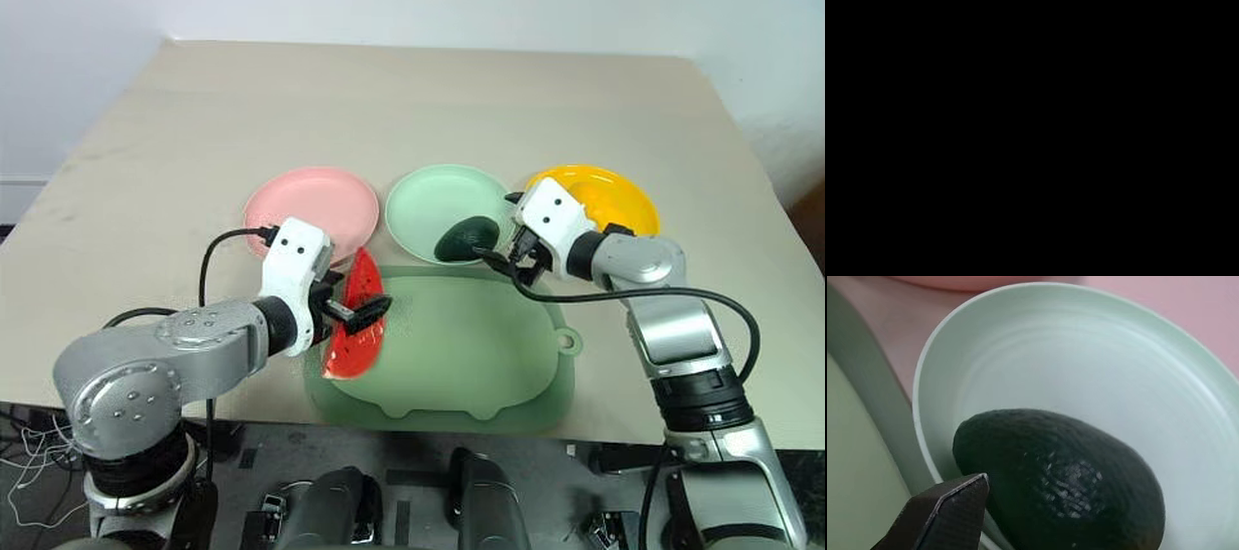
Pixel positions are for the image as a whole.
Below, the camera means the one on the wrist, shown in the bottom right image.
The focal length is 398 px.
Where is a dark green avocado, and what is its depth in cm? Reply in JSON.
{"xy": [1064, 496], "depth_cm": 12.8}
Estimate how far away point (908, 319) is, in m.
0.202
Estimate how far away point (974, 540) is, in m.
0.092
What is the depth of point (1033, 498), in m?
0.129
